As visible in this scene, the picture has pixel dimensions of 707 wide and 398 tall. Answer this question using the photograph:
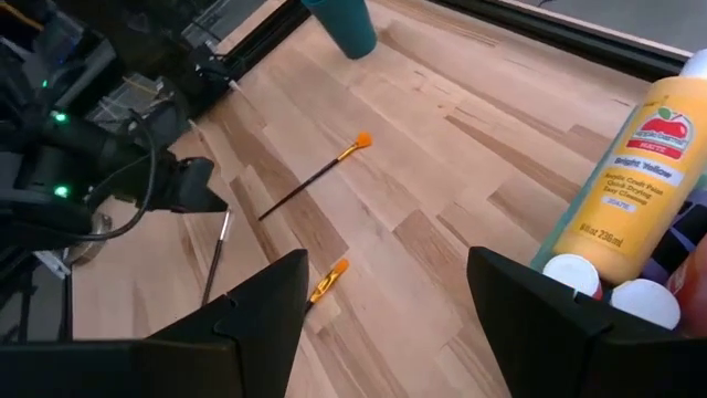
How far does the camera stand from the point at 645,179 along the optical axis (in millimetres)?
216

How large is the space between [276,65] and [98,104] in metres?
0.601

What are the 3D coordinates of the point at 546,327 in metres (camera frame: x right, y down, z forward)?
(0.036, 0.025, 0.069)

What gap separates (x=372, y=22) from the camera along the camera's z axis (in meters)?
0.572

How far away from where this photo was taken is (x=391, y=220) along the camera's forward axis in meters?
0.382

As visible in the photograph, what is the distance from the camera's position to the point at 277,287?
3.04 inches

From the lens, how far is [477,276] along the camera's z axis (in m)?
0.098

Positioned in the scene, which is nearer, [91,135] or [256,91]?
[91,135]

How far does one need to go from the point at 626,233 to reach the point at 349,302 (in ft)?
0.781

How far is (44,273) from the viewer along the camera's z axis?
637 mm

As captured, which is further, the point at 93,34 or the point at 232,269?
the point at 93,34

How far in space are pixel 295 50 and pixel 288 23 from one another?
0.248 ft

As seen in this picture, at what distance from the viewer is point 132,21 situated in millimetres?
527

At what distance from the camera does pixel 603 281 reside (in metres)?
0.218

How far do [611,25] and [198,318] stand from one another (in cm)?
181.4

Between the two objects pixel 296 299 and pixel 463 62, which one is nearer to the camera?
pixel 296 299

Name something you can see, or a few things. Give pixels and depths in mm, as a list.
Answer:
- yellow bottle (635, 178): 219 mm

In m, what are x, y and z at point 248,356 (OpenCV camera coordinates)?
(-0.020, 0.028, 0.062)
